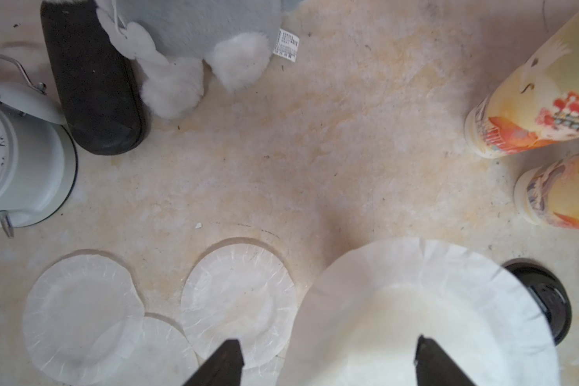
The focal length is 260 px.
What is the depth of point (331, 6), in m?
0.303
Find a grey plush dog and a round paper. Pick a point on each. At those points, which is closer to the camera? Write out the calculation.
Grey plush dog: pixel (176, 20), depth ≈ 19.5 cm
Round paper: pixel (85, 307), depth ≈ 27.0 cm
Comparison: 19.5 < 27.0
Answer: grey plush dog
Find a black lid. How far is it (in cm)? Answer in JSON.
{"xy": [546, 289], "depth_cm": 27.4}
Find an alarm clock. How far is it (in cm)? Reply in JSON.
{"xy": [19, 171], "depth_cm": 23.3}
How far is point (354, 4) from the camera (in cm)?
30.4
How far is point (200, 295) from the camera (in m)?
0.275
